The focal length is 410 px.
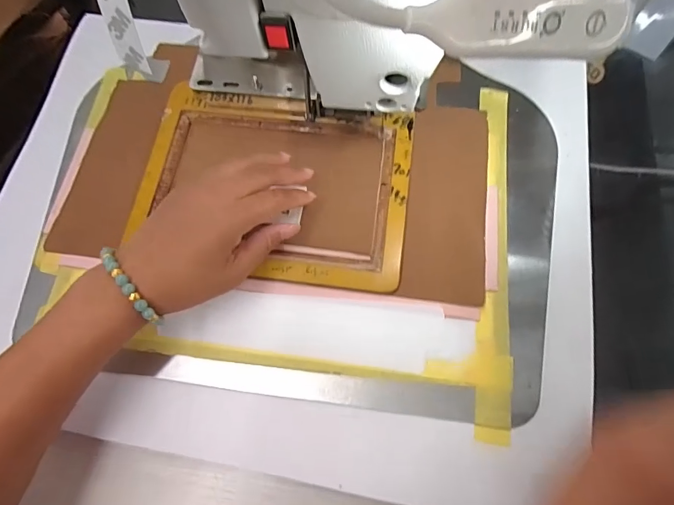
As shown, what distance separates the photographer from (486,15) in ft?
0.582

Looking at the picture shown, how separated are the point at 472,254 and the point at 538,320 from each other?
0.069m

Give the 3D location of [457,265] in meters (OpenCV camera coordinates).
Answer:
(0.095, 0.010, 0.328)

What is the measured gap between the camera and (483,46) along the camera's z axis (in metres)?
0.184

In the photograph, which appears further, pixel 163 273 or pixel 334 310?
pixel 334 310

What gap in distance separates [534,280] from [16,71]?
532mm

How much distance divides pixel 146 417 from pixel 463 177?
311mm

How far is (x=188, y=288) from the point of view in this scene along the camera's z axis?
270 mm

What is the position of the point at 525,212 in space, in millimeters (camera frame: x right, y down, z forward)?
(156, -33, 342)

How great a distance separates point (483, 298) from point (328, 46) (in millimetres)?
209

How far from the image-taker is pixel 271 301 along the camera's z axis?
321 mm

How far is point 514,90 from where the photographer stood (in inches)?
15.11

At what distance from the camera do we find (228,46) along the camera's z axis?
0.250m

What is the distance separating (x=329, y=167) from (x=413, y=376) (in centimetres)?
18.6

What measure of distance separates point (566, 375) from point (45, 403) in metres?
0.340

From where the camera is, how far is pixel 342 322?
316mm

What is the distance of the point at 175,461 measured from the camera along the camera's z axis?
0.297 meters

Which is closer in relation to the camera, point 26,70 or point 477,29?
point 477,29

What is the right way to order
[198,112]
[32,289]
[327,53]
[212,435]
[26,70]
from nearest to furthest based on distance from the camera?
[327,53] → [212,435] → [32,289] → [198,112] → [26,70]

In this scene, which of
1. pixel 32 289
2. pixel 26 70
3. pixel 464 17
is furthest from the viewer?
pixel 26 70

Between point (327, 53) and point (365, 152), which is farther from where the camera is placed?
point (365, 152)

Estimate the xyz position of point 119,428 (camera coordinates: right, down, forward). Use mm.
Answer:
(-153, 124, 291)

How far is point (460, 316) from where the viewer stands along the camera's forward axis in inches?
12.37
